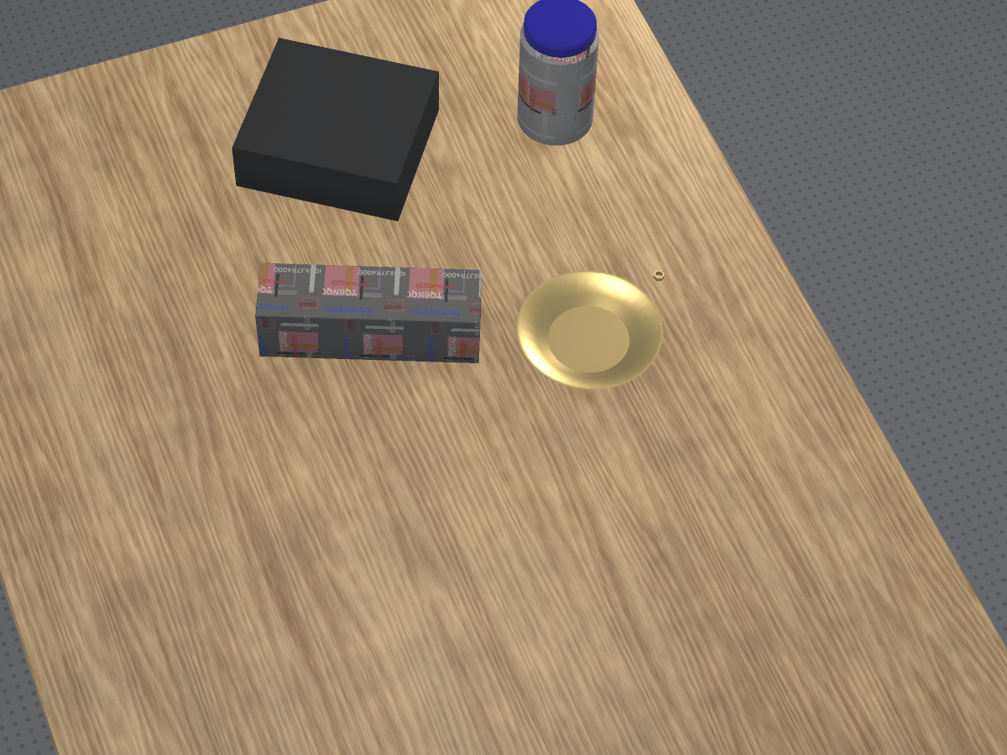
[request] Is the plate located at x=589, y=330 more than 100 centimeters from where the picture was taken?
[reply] yes
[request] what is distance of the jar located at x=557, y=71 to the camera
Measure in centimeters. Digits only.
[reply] 241
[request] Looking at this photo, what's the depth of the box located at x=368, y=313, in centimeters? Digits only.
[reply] 230
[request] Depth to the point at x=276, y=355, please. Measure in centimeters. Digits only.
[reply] 235
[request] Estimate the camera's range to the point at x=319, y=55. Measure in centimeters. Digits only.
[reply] 249
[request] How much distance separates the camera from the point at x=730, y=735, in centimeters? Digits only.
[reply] 213
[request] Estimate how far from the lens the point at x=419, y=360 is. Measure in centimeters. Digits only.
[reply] 235
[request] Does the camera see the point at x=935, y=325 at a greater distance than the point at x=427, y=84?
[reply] yes
